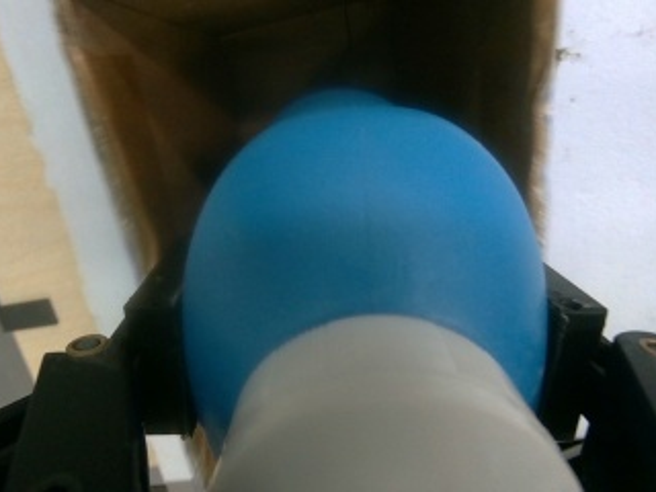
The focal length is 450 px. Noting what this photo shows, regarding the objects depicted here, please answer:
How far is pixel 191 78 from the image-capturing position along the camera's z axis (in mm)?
163

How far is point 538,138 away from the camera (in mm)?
98

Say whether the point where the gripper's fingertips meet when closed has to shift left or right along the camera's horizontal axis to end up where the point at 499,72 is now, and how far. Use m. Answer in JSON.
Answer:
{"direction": "right", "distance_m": 0.039}

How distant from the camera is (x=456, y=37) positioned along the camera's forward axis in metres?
0.137

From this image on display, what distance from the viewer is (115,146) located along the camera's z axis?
0.097 m

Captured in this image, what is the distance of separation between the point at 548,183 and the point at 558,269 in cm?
5.5

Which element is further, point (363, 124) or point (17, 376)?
point (17, 376)

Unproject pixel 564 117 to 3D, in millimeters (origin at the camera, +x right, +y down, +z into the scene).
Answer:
(131, -71, 256)

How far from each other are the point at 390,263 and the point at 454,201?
0.014m

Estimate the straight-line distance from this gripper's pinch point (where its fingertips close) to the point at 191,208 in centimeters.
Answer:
5.7

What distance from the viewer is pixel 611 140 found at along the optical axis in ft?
0.855

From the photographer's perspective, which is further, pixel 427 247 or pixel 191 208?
pixel 191 208

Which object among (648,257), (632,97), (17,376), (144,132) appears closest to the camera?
(144,132)

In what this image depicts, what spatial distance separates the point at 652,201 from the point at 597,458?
25.3 cm

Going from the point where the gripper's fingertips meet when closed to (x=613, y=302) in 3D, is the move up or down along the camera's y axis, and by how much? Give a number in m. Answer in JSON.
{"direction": "down", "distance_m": 0.028}

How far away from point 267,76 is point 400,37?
2.85 inches

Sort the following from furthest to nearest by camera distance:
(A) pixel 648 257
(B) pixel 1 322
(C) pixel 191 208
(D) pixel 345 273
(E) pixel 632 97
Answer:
(B) pixel 1 322 > (A) pixel 648 257 > (E) pixel 632 97 > (C) pixel 191 208 > (D) pixel 345 273

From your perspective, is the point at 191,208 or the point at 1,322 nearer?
the point at 191,208

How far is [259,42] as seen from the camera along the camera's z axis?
0.774 feet

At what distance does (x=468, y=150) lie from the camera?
7.5 cm

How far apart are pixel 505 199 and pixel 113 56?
0.091 m

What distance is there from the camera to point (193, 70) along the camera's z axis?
0.169m

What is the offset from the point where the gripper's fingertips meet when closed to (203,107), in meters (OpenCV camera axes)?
(-0.051, -0.063, 0.060)

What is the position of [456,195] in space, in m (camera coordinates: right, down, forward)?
(0.020, -0.008, 0.070)

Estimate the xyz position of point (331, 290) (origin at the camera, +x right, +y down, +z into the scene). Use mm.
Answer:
(0, 6, 65)

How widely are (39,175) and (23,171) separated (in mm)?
11

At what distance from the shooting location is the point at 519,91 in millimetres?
100
